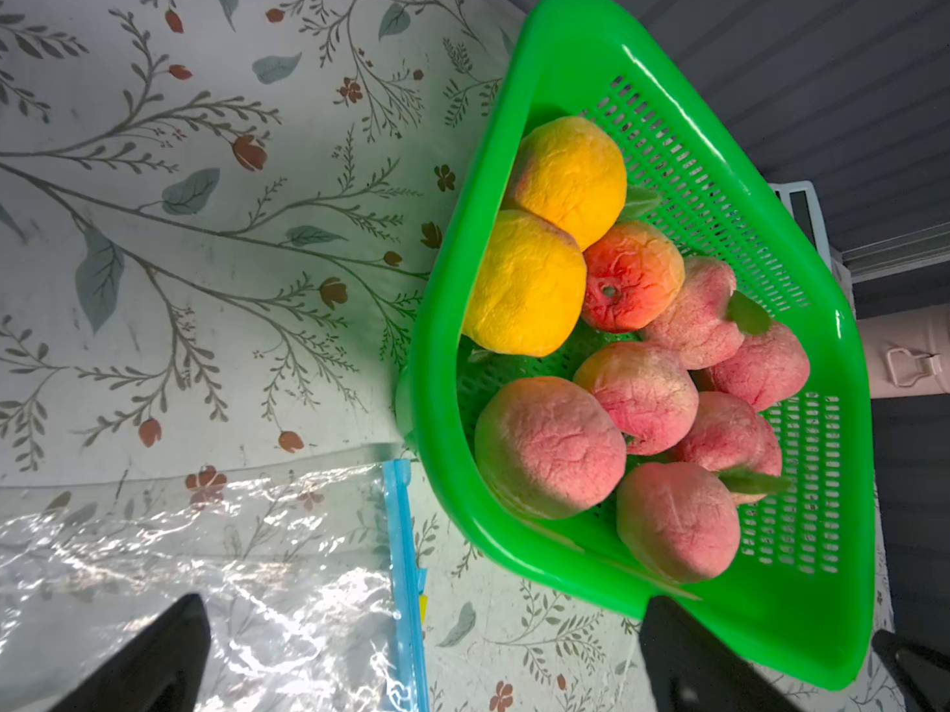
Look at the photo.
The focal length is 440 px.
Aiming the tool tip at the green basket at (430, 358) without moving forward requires 0.000 m to the right and 0.026 m up.
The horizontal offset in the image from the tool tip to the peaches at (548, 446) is 0.055 m to the right.
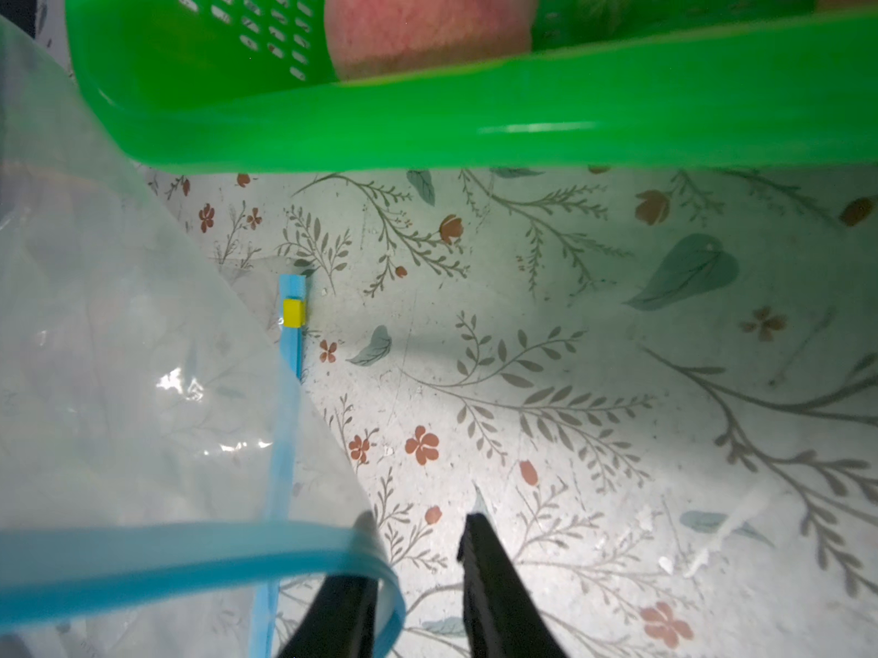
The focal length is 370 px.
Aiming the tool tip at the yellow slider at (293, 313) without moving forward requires 0.073 m to the left and 0.003 m up.
